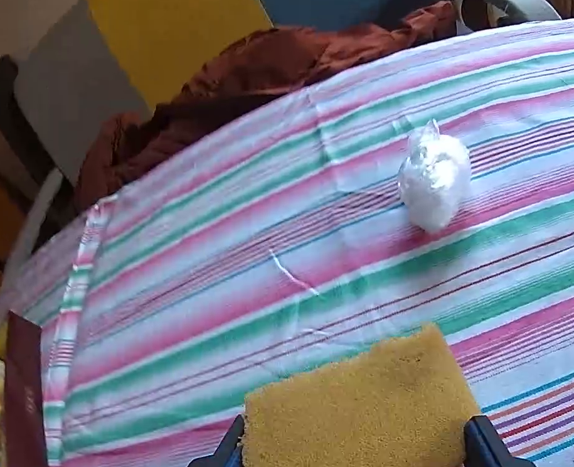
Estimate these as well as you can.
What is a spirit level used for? It is used to check whether a surface is perfectly horizontal or vertical.
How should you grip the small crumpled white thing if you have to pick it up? Gently, with a light pinch
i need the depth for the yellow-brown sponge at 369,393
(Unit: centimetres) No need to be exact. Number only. 10
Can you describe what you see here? A yellow-brown, sponge-like block is between dark gripper fingers above a striped cloth, with a crumpled white object lying on the cloth and a reddish-brown fabric behind it.
